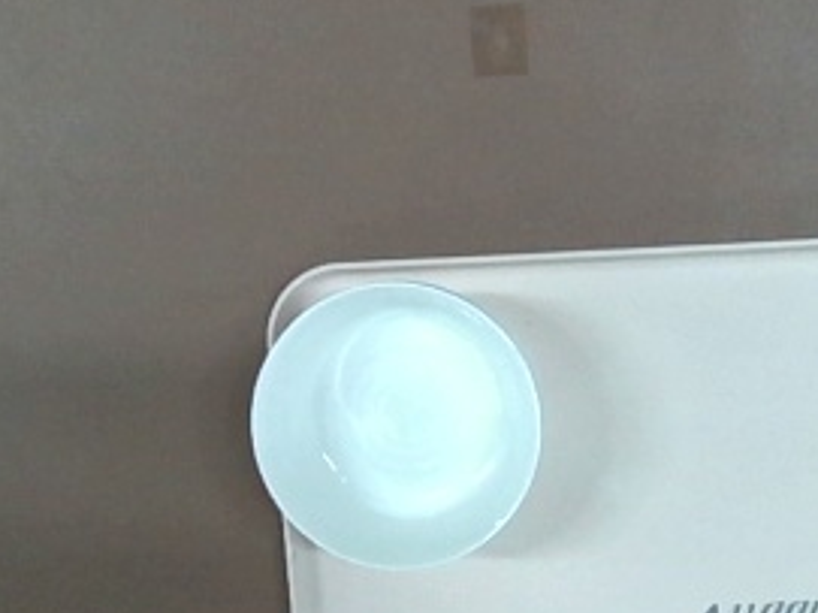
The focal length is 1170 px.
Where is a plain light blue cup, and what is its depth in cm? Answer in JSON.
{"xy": [393, 412], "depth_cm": 51.8}
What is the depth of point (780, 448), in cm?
53.0
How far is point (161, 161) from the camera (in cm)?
52.3
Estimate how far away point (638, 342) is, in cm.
52.5
